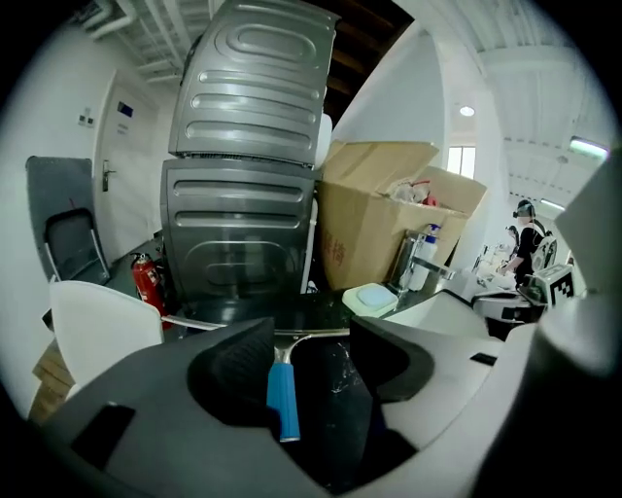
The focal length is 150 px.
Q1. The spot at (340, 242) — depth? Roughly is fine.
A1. 51 cm.

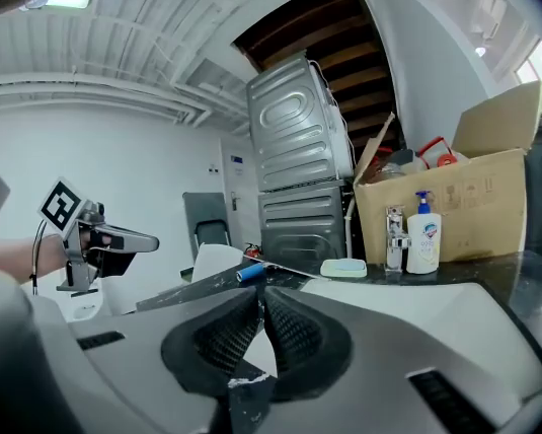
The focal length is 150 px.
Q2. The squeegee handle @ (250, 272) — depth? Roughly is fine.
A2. 44 cm.

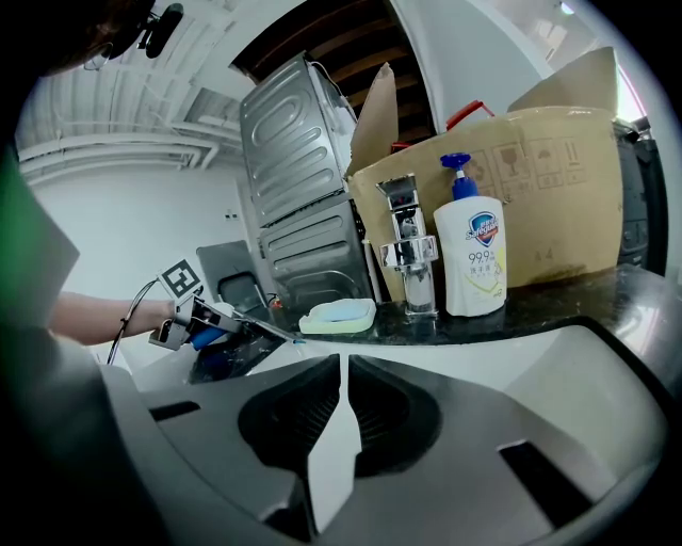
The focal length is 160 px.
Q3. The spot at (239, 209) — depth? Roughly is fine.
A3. 203 cm.

